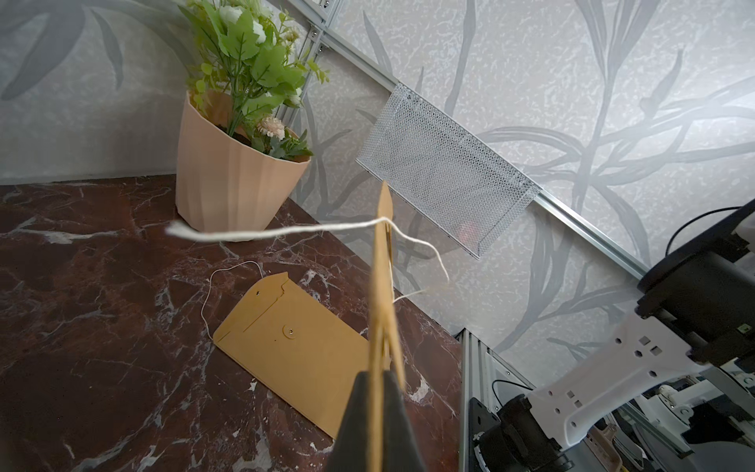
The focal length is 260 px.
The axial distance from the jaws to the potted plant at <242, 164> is 32.3 cm.
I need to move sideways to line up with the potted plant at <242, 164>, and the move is 19.3 cm left.
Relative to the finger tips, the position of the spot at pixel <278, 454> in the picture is lower.
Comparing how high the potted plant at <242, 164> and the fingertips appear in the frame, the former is higher.
